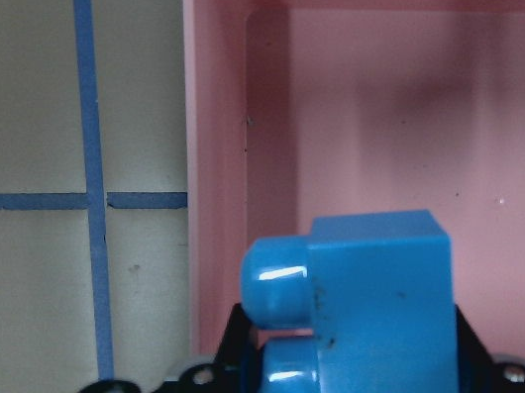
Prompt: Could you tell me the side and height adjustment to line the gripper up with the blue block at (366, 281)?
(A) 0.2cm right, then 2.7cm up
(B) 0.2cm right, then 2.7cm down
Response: A

